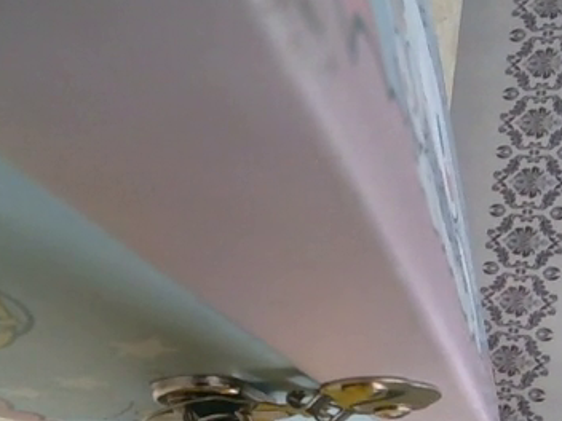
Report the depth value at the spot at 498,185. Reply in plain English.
66.6 centimetres from the camera.
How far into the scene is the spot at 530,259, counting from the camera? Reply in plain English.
About 64.3 centimetres from the camera.
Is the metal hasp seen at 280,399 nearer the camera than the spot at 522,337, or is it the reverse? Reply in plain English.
The closer one is the metal hasp seen at 280,399.
